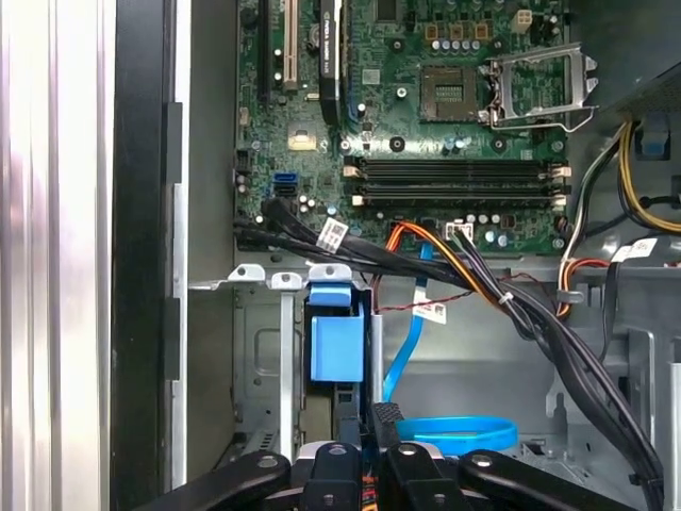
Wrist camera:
[request] How much is the distance from the spot at pixel (441,141) to the spot at pixel (541,50) (cm)?
[reply] 9.0 centimeters
[request] How far is the spot at pixel (591,130) located from the case floor seen at (490,371) (cm)?
[reply] 19.8 centimeters
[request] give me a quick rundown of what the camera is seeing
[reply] Looking down into an open desktop PC case, with a green circuit board at the top and bare metal case below it. Bundles of black and coloured cables run across the middle and down the right side, along with a blue cable and a blue plastic part. Black gripper fingers poke in at the bottom edge, and a ribbed, shiny metallic surface runs down the left side.
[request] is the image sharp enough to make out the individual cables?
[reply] Yes, it's reasonably sharp and well lit, though the strip on the far left is very bright.
[request] What's the length of the vector from the spot at pixel (211,442) to the spot at pixel (378,277) (cm)?
[reply] 14.5 centimeters
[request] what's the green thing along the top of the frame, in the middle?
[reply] a computer motherboard
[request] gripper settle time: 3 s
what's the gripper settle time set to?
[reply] 3 s
